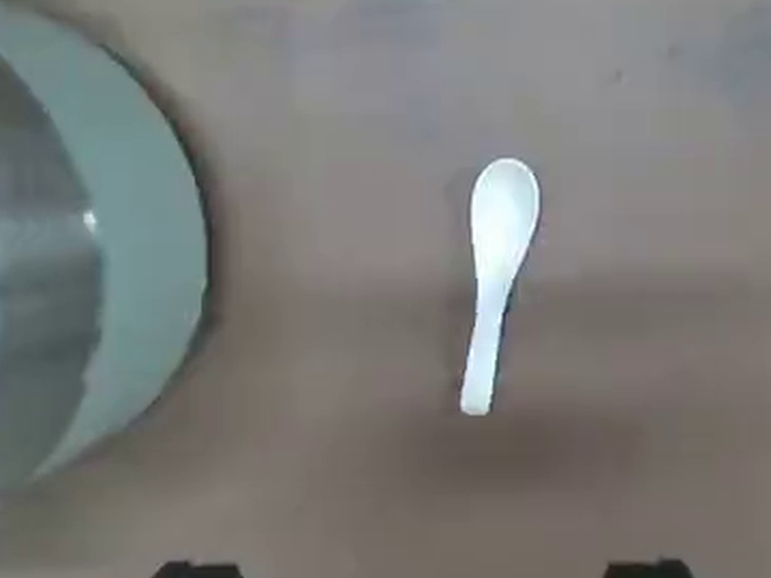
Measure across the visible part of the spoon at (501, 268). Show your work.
Physical size ~ 12.0 cm
Edge pixels: (497, 370), (507, 158)
Apparent size = sqrt((507 - 497)**2 + (370 - 158)**2) = 212 px
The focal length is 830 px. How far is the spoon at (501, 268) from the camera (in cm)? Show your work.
Depth = focal length * physical size / apparent size = 830 * 12.0 / 212 = 47.0 cm
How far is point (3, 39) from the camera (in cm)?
33.3
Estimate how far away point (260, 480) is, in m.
0.497
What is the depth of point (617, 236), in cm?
46.1
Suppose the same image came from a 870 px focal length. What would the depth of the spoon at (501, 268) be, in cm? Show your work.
Depth = focal length * physical size / apparent size = 870 * 12.0 / 212 = 49.2 cm
